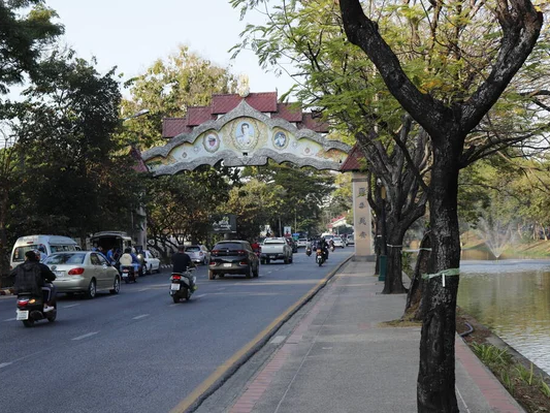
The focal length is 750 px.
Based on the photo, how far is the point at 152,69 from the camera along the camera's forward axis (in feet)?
197

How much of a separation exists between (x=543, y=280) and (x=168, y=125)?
2633cm

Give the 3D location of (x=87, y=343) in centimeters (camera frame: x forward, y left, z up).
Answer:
(1260, 318, -232)

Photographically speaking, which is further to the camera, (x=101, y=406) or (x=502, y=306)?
(x=502, y=306)

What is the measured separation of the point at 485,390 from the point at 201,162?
128 feet

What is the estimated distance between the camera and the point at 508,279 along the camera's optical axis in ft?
101

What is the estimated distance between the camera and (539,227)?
256ft

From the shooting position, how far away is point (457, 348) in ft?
35.0

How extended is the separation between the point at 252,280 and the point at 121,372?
851 inches

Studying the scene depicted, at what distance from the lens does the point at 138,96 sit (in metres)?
59.1

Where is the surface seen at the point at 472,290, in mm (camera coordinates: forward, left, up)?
(25526, -6711, -2865)

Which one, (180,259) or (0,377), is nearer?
(0,377)

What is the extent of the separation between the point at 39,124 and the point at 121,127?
699cm

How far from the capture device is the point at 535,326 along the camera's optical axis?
1621cm

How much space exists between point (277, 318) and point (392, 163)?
786 centimetres

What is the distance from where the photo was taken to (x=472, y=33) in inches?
546

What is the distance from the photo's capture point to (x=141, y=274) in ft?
128

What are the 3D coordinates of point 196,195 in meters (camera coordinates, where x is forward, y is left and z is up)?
(54.38, 5.73, 0.79)

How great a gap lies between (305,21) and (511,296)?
39.5 feet

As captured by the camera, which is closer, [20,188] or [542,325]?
[542,325]

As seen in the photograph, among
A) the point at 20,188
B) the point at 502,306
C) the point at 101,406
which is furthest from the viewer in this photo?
the point at 20,188

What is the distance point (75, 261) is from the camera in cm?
2241

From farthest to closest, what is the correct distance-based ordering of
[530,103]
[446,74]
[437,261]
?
[530,103] → [446,74] → [437,261]
